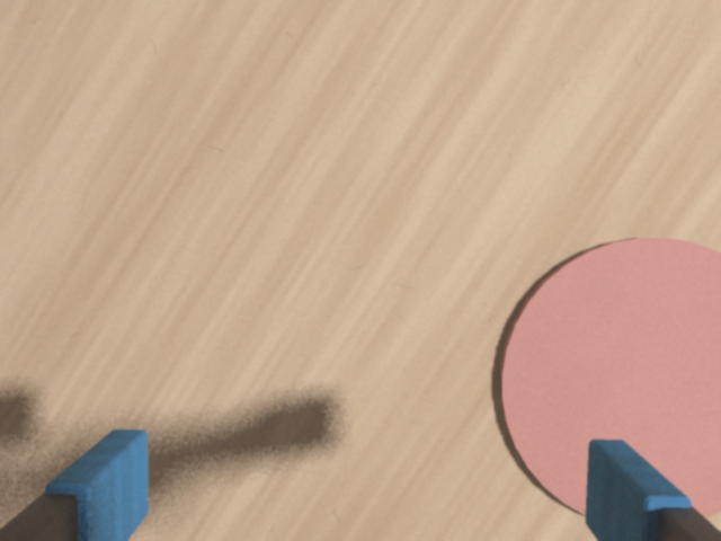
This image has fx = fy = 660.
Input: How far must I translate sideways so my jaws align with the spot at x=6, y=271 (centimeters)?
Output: 11.8 centimeters to the left
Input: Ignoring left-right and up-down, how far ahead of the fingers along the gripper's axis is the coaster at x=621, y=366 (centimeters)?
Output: 8.1 centimeters
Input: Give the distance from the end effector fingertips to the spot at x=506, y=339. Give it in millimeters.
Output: 97 millimeters
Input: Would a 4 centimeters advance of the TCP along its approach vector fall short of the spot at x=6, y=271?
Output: yes
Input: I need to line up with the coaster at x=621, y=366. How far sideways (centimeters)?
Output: 7.9 centimeters to the right
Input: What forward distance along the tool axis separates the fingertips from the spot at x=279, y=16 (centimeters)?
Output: 8.9 centimeters
